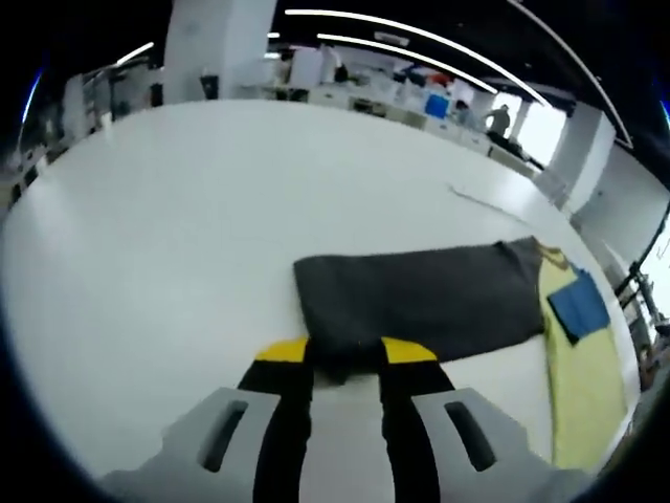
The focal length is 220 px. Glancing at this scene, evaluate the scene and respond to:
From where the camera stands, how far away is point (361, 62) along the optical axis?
4.608 m

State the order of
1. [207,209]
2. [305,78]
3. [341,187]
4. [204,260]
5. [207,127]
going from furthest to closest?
1. [305,78]
2. [207,127]
3. [341,187]
4. [207,209]
5. [204,260]

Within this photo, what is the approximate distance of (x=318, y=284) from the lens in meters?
0.157

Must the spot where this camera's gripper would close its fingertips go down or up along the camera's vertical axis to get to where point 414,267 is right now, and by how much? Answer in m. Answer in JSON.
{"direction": "up", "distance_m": 0.032}

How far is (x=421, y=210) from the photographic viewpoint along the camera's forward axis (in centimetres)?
28.2

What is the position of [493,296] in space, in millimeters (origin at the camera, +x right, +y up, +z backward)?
(152, -49, -184)

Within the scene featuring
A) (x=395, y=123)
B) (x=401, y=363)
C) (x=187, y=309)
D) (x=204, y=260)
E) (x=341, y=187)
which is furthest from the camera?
(x=395, y=123)

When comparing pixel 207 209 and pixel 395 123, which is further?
pixel 395 123

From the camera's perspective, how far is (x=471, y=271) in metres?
0.205

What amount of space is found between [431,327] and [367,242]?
98 mm

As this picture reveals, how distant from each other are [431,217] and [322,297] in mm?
194

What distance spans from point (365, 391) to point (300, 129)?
518mm

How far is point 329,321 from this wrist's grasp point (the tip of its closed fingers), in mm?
13

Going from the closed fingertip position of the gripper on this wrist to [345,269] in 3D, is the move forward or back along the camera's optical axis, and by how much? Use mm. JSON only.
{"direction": "forward", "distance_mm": 50}

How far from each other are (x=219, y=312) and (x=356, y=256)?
0.119 meters

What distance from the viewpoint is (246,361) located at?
112 millimetres

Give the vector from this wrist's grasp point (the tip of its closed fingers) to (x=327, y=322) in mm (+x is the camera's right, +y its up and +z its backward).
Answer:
(-8, 3, -10)

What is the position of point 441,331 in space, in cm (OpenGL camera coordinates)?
(7.4, -6.4, -14.9)

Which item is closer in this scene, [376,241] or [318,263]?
[318,263]

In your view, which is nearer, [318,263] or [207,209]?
[318,263]

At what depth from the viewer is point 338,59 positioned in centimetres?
301.2

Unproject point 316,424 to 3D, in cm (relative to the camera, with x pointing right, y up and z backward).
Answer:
(-1.5, -9.7, -9.3)

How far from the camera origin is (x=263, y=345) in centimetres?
12.2

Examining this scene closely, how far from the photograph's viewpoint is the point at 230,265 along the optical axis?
0.160 metres

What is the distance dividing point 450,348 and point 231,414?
148 millimetres

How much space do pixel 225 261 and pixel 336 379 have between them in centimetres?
12.2

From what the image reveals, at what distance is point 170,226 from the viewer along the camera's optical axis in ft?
0.569
